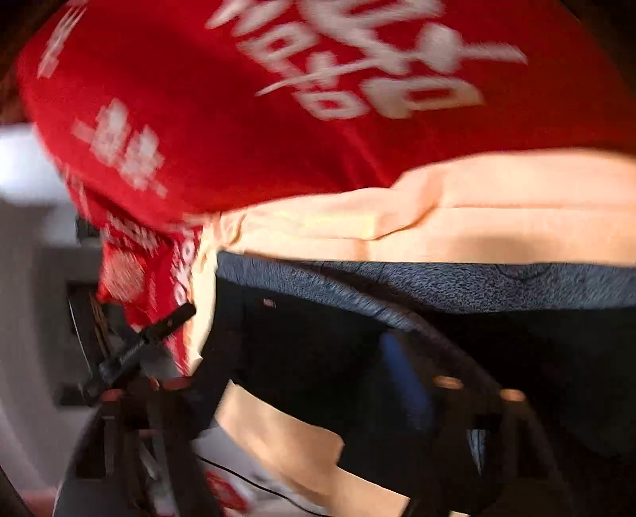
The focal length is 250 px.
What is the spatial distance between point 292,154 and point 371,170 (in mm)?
74

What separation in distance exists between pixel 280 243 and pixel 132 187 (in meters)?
0.312

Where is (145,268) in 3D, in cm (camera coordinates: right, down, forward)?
(-100.1, -0.5, 119.0)

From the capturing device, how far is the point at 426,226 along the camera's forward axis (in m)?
0.195

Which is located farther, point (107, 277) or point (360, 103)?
point (107, 277)

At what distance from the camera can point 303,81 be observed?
0.408 feet

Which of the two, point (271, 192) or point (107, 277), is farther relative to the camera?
point (107, 277)

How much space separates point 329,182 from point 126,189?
0.400 metres

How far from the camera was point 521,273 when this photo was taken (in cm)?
12.7

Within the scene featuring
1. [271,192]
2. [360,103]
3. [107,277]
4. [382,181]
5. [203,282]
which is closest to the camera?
[360,103]

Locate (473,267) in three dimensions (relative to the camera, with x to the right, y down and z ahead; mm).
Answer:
(116, -1, 153)

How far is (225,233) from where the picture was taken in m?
0.434

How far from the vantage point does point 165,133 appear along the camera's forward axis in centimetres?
19.5

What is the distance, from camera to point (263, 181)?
0.271 metres

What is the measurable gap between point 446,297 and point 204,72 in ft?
0.840

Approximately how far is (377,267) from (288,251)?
0.143 meters

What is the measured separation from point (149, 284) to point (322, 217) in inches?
52.66

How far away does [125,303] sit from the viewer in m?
1.175

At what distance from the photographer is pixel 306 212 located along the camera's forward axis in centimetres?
29.6

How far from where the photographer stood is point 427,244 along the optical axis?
0.197 m

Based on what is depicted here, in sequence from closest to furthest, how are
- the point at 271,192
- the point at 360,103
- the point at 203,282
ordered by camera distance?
the point at 360,103 → the point at 271,192 → the point at 203,282

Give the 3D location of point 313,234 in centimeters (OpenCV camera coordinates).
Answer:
(-0.2, -4.2, 29.3)

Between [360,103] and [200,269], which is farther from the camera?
[200,269]

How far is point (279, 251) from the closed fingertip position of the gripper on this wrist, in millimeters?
225

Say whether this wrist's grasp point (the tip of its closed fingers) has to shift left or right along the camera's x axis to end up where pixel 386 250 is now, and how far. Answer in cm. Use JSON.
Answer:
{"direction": "right", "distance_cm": 6.6}

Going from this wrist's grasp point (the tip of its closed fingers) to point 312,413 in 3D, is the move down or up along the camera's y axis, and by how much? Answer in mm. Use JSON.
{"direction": "down", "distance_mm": 129}

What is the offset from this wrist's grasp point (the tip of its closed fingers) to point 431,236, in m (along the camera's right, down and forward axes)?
(0.099, -0.065, 0.064)
